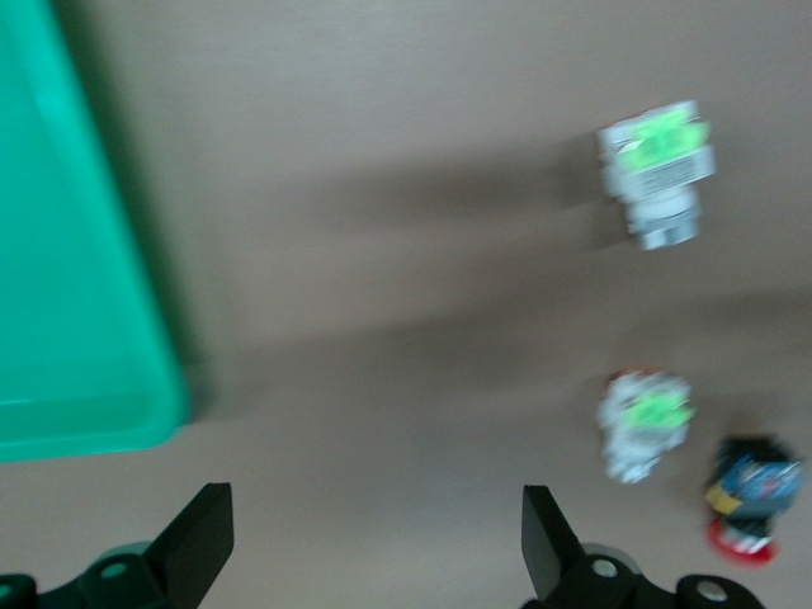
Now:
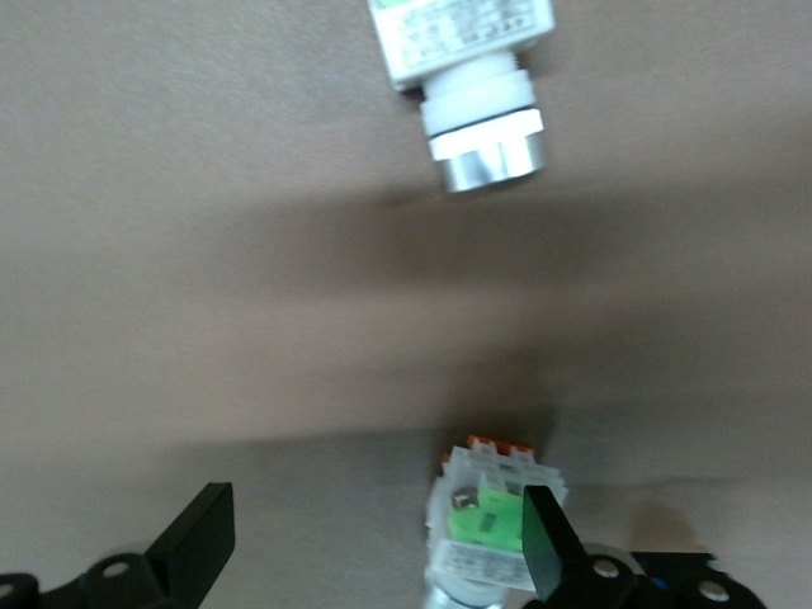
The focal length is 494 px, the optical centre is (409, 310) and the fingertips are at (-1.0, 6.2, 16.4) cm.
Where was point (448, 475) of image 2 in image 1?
[617, 393]
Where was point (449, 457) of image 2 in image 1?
[617, 384]
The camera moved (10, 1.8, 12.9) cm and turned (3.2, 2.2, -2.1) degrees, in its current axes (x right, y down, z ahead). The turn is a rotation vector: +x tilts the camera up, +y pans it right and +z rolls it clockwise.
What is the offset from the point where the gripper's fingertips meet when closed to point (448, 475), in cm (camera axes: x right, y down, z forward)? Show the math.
In image 1: (617, 393)
Lens distortion: small
With the camera's turn undone = (617, 393) rotated by (-3.2, -2.2, 2.1) degrees = (594, 427)
Shift in x = 594 − 448 = 146 px
Pixels from centre = 594 − 409 = 185 px
Depth = (focal length × move right − pixels from centre × move ahead) ÷ shift = (494 × 10 − 185 × 12.9) ÷ 146 = (4940 − 2386.5) ÷ 146 = 2553.5 ÷ 146 = 17.5 cm
Right of the camera = (x − centre x) × depth ÷ focal length = (448 − 409) × 17.5 ÷ 494 = 1.4 cm
Down from the camera = (y − centre y) × depth ÷ focal length = (475 − 310) × 17.5 ÷ 494 = 5.8 cm
Offset = (right, down, depth) − fingertips = (1.4, 5.8, 17.5) − (-1.0, 6.2, 16.4) = (2.4, -0.4, 1.1) cm
If I closed now, would that point be between the fingertips? maybe
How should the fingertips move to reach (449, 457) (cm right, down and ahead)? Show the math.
In image 1: (617, 384)
Lens distortion: small
With the camera's turn undone = (617, 384) rotated by (-3.2, -2.2, 2.1) degrees = (594, 418)
Shift in x = 594 − 449 = 145 px
Pixels from centre = 594 − 409 = 185 px
Depth = (focal length × move right − pixels from centre × move ahead) ÷ shift = (494 × 10 − 185 × 12.9) ÷ 145 = (4940 − 2386.5) ÷ 145 = 2553.5 ÷ 145 = 17.6 cm
Right of the camera = (x − centre x) × depth ÷ focal length = (449 − 409) × 17.6 ÷ 494 = 1.4 cm
Down from the camera = (y − centre y) × depth ÷ focal length = (457 − 310) × 17.6 ÷ 494 = 5.2 cm
Offset = (right, down, depth) − fingertips = (1.4, 5.2, 17.6) − (-1.0, 6.2, 16.4) = (2.4, -1.0, 1.2) cm
If I closed now, would that point be between the fingertips? maybe
